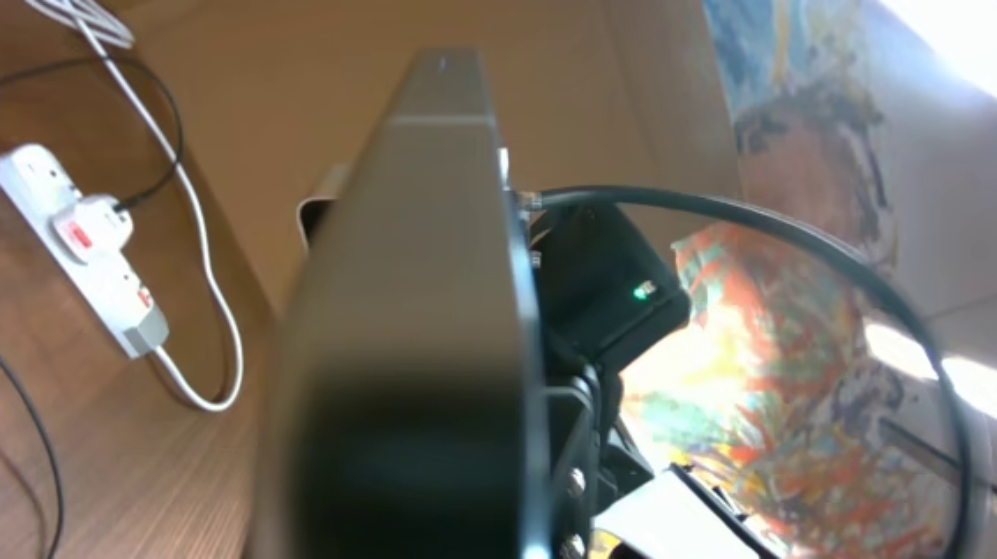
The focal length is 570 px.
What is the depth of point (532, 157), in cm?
86.4
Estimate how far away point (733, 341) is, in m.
2.54
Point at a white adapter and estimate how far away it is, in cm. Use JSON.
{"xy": [29, 173], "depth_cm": 46.1}
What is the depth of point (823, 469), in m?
2.72
